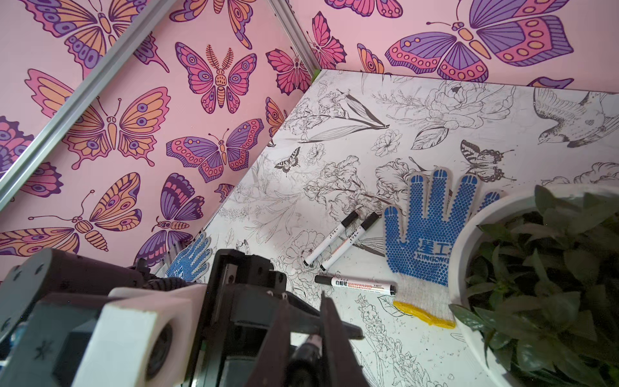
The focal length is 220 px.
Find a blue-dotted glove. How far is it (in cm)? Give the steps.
Location: (417, 255)
Edge pixels: (411, 313), (437, 169)
Size in the image = sqrt((437 - 411)**2 + (313 - 169)**2) = 146 px
Physical size ~ 21.9 cm
Depth = focal length * physical size / size in the image = 220 * 21.9 / 146 = 33.0 cm
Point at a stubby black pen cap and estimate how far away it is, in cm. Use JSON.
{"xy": [372, 218], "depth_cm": 39.1}
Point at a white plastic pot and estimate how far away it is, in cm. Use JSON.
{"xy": [512, 206], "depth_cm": 18.8}
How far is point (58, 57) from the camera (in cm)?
43.7
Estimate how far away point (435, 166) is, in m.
0.381
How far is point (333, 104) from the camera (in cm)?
60.4
